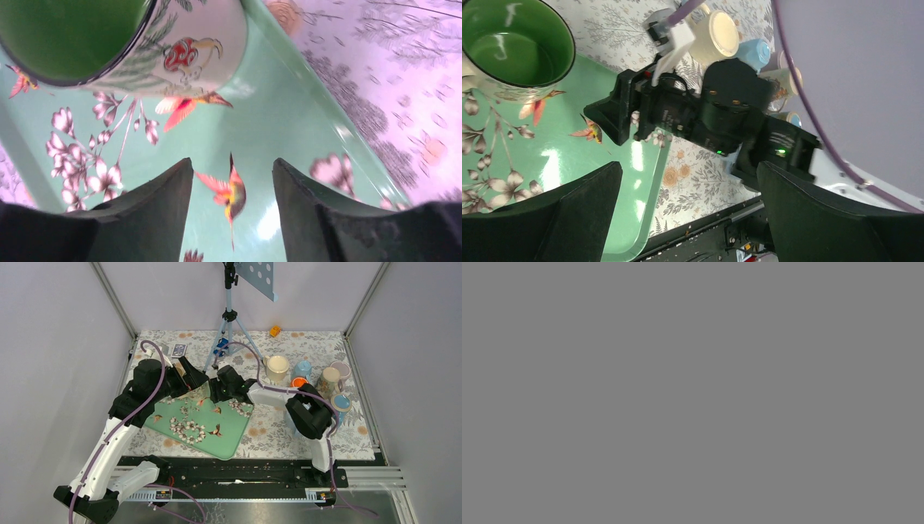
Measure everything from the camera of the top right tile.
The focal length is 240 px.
Prompt: The green tray @ (x=571, y=159), relative to the gripper: left side or right side?
Response: left

Prompt: Is the green tray @ (x=571, y=159) beyond where the jaws end up after a 0.2 m advance along their pointing direction?
Response: no

